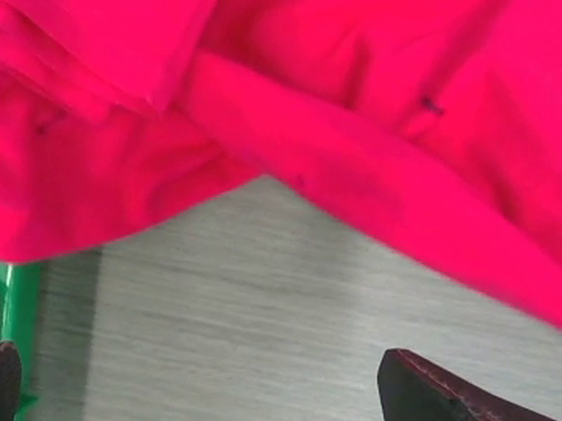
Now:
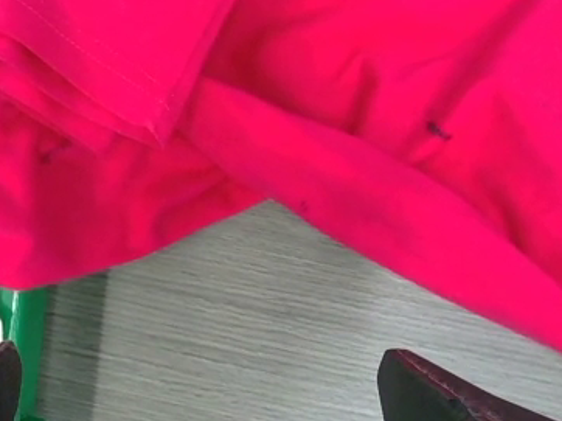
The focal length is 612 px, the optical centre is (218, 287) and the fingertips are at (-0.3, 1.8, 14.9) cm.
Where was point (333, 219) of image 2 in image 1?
[328, 193]
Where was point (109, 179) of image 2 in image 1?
[105, 152]
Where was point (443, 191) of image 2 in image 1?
[437, 166]
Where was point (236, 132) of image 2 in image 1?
[232, 105]
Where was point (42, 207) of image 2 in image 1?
[38, 179]
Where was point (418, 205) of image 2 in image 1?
[412, 179]
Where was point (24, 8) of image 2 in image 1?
out of view
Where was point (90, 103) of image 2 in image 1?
[88, 73]
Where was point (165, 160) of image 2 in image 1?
[161, 134]
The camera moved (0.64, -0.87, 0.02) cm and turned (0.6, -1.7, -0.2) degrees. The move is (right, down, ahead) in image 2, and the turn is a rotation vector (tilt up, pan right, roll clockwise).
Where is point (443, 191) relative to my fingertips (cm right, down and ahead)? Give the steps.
In image 1: (437, 166)
Lens distortion: small
With the camera's turn undone = (437, 166) rotated by (-0.6, 1.7, 0.2) degrees = (458, 172)
Shift in y = 172 − 191 = -19 px
Pixels from centre = 172 − 287 = -115 px
Depth = (focal length × move down − pixels from centre × move ahead) ÷ shift = (612 × (-0.87) − (-115) × 0.02) ÷ (-19) = (-532.44 − (-2.3)) ÷ (-19) = -530.14 ÷ (-19) = 27.9 cm
Right of the camera = (x − centre x) × depth ÷ focal length = (443 − 218) × 27.9 ÷ 612 = 10.3 cm
Down from the camera = (y − centre y) × depth ÷ focal length = (191 − 287) × 27.9 ÷ 612 = -4.4 cm
From the fingertips = (right, down, depth) − fingertips = (10.3, -4.4, 27.9) − (-0.3, 1.8, 14.9) = (10.6, -6.2, 13.0) cm
Between the fingers? no
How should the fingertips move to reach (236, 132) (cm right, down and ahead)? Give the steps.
In image 1: (232, 105)
Lens distortion: small
With the camera's turn undone = (232, 105) rotated by (-0.6, 1.7, 0.2) degrees = (251, 112)
Shift in y = 112 − 132 = -20 px
Pixels from centre = 112 − 287 = -175 px
Depth = (focal length × move down − pixels from centre × move ahead) ÷ shift = (612 × (-0.87) − (-175) × 0.02) ÷ (-20) = (-532.44 − (-3.5)) ÷ (-20) = -528.94 ÷ (-20) = 26.4 cm
Right of the camera = (x − centre x) × depth ÷ focal length = (236 − 218) × 26.4 ÷ 612 = 0.8 cm
Down from the camera = (y − centre y) × depth ÷ focal length = (132 − 287) × 26.4 ÷ 612 = -6.7 cm
From the fingertips = (right, down, depth) − fingertips = (0.8, -6.7, 26.4) − (-0.3, 1.8, 14.9) = (1.1, -8.5, 11.5) cm
Between the fingers? no
